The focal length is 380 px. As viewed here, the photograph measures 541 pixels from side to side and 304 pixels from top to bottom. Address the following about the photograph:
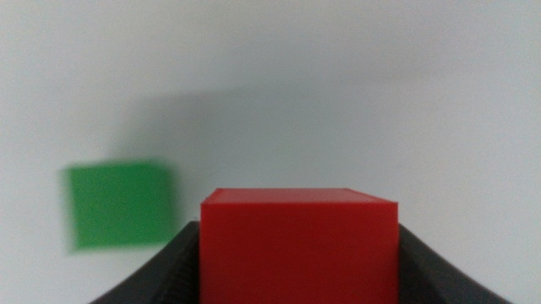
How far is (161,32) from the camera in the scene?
26.5cm

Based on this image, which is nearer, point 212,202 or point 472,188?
point 212,202

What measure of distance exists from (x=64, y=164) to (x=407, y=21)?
0.25 metres

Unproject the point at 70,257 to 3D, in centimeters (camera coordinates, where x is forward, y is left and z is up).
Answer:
(24.4, 12.4, -6.6)

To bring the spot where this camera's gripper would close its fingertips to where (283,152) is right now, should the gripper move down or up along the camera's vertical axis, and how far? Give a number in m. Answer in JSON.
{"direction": "up", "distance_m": 0.033}

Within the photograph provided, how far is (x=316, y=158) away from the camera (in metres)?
0.26

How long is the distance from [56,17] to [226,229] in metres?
0.24

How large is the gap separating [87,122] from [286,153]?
0.13 m

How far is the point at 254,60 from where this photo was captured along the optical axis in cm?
26.5

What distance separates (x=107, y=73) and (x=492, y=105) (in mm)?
265

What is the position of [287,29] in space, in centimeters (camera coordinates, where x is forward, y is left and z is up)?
(26.9, -1.6, 8.7)

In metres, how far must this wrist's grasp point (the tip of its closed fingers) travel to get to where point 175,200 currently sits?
0.15

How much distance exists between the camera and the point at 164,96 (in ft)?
0.85

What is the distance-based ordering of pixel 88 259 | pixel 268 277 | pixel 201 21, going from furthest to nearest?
1. pixel 201 21
2. pixel 88 259
3. pixel 268 277

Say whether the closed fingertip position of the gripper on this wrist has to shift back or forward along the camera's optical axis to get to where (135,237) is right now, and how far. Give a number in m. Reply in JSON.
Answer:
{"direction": "forward", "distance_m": 0.083}

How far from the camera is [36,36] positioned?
0.852 ft

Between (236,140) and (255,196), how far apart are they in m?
0.14

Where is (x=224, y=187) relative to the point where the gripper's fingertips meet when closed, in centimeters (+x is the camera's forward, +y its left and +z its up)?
(13.5, 3.4, 1.0)

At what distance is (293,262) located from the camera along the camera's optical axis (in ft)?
0.32

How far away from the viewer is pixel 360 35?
270mm

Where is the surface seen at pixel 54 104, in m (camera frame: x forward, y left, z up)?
(0.255, 0.140, 0.033)

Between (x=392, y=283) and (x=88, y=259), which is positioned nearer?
(x=392, y=283)

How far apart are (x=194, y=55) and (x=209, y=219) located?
0.19 m

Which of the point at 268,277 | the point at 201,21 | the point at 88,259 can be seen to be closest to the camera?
the point at 268,277

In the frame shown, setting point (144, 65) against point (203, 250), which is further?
point (144, 65)

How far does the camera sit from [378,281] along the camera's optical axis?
0.10m

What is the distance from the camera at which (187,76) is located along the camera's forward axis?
0.858 ft
